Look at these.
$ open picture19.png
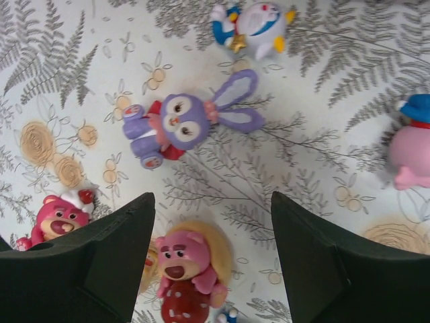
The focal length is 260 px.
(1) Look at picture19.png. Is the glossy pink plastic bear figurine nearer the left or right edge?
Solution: right
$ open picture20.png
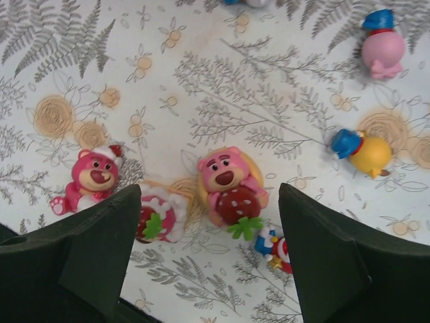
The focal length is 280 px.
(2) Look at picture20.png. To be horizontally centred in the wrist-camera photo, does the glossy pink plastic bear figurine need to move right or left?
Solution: left
